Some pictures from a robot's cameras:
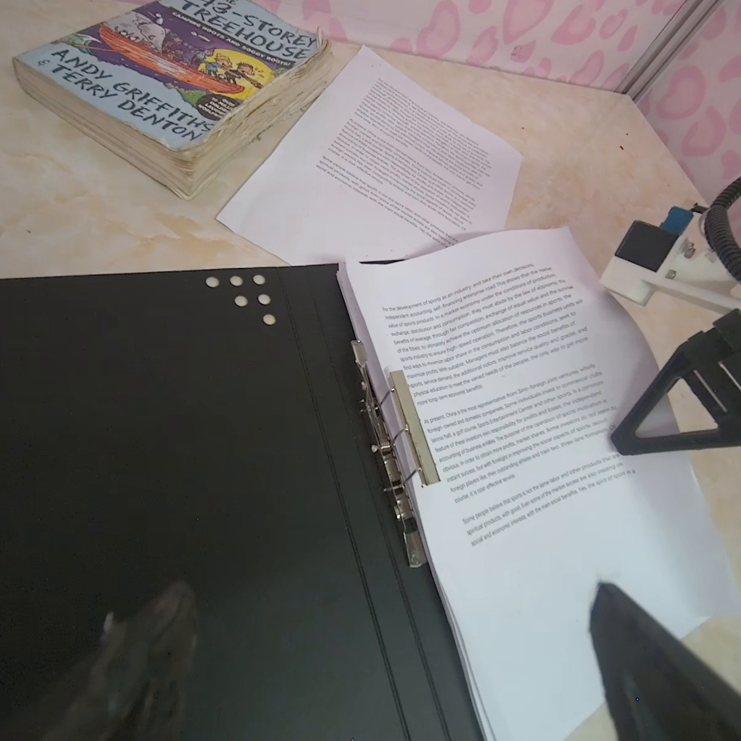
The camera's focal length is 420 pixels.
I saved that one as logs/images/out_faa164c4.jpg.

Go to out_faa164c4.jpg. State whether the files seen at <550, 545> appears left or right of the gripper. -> right
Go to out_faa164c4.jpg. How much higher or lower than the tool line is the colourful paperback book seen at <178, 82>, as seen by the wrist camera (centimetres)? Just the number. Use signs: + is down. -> -12.7
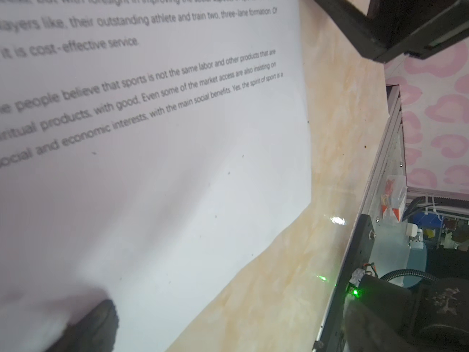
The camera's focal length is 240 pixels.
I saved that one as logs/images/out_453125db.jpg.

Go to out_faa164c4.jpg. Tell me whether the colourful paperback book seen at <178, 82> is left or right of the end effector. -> left
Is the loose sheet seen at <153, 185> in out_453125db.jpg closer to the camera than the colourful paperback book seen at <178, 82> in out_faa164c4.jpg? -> yes
